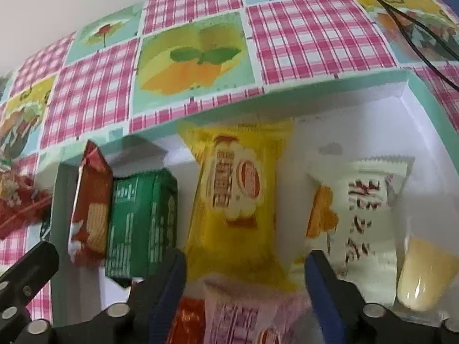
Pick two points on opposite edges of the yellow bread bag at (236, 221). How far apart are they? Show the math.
Physical span ≈ 8.3 cm
Opposite edges: (235, 125), (237, 279)
Span in pixels = √((237 − 235)² + (279 − 125)²) = 154 px
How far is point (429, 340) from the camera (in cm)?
6.0
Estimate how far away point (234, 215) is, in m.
0.135
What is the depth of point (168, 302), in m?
0.082
